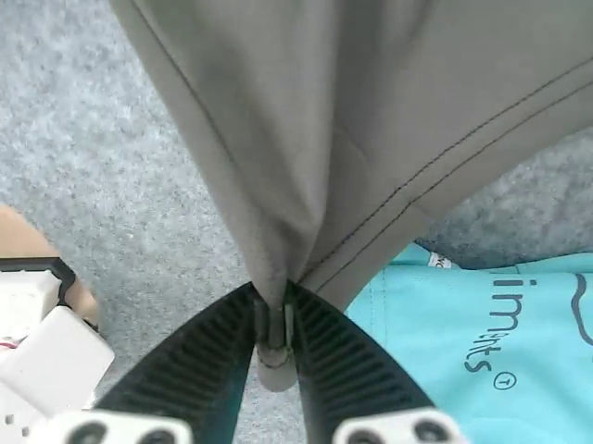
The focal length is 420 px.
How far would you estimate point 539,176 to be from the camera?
175 mm

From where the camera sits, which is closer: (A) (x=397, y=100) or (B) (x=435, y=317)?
(A) (x=397, y=100)

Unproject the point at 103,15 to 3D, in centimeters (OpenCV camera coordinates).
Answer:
(-7.9, -8.1, 16.4)

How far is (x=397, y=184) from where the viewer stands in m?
0.17

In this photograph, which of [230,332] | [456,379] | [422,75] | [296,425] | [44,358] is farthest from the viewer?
[296,425]

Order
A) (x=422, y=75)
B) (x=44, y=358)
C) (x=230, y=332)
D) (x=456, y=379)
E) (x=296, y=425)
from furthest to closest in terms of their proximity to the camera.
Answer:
(x=296, y=425) → (x=456, y=379) → (x=44, y=358) → (x=422, y=75) → (x=230, y=332)

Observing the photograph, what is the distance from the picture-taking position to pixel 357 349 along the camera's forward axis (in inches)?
3.90

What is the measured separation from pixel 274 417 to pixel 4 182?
20.5cm

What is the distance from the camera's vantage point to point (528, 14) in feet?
0.47

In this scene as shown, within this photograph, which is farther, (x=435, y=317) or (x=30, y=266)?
(x=30, y=266)

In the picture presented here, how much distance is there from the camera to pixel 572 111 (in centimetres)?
15.5

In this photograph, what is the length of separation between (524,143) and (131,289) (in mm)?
200

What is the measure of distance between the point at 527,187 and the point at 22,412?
0.732 ft

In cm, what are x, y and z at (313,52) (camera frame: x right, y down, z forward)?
(0.3, -6.0, 14.6)

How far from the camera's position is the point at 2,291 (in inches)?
8.48

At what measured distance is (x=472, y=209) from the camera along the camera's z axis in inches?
7.27

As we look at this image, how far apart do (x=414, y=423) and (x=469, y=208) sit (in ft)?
0.42

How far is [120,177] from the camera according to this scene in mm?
197

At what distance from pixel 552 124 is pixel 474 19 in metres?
0.05

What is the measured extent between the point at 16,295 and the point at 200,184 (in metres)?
0.12

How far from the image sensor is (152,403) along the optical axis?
8.1 cm

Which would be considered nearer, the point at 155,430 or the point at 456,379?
the point at 155,430

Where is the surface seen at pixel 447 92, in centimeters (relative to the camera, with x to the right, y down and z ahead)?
(5.3, -4.8, 15.5)
